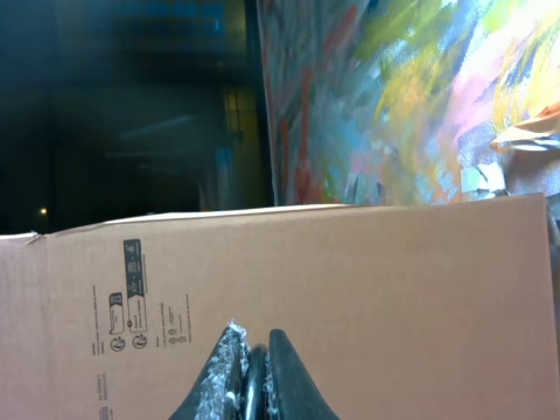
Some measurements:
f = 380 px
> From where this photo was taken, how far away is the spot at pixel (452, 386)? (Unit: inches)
19.7in
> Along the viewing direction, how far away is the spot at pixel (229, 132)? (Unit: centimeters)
216.6cm
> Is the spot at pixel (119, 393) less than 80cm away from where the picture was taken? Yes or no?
yes
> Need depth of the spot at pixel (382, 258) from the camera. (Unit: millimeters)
471mm
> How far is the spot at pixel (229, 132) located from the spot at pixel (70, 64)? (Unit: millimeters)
931mm
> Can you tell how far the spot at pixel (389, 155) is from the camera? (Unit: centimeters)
97.9cm
